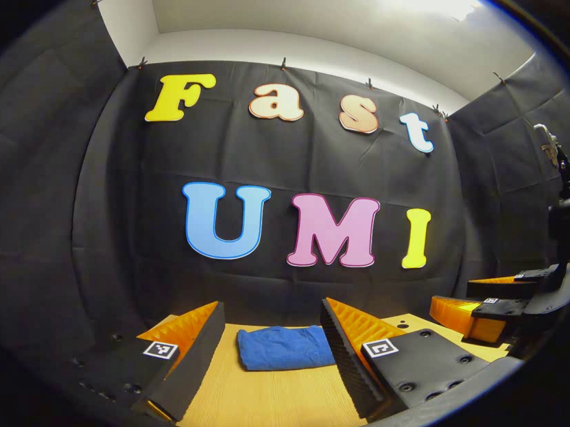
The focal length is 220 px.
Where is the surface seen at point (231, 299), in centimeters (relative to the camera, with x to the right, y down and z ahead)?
(-19.1, 36.2, 73.1)

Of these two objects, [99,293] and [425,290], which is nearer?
[99,293]

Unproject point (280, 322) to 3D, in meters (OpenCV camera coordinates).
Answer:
(-0.009, 0.474, 0.746)

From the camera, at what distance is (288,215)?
0.74 meters

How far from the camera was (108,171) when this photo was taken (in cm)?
63.8

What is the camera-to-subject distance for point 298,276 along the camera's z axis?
2.449 feet

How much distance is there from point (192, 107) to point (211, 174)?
328 millimetres

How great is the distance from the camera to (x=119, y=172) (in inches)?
26.21

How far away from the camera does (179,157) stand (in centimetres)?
70.8

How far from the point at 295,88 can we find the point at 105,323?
4.262ft

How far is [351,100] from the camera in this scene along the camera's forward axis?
77.7cm

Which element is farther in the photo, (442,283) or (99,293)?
(442,283)

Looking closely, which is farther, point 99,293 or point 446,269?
point 446,269

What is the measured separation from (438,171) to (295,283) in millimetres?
812

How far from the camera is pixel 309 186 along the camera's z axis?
754 millimetres

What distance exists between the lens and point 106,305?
558 millimetres

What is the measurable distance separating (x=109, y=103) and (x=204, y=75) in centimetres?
44.7
